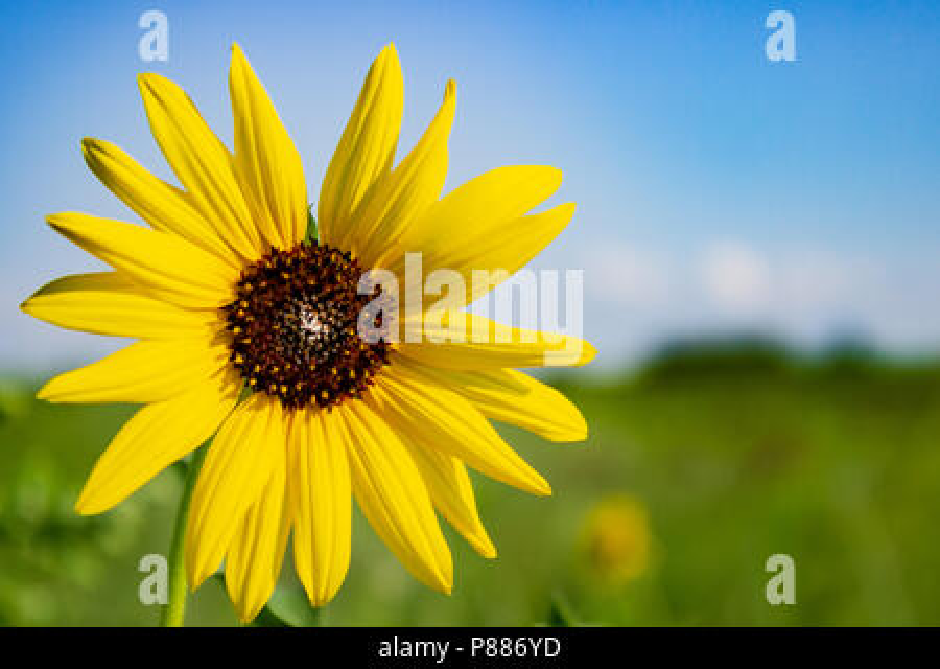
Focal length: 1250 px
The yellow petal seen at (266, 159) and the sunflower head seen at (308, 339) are 3.5 centimetres apart.
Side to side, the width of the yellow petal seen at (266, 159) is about 1.0 centimetres.
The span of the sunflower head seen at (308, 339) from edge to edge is 9.8 centimetres.
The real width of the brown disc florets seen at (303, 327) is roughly 2.9 centimetres.
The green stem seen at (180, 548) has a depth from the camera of 19.6 centimetres.
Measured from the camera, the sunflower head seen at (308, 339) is 22.1 centimetres away.
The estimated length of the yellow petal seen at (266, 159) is 3.4 centimetres.
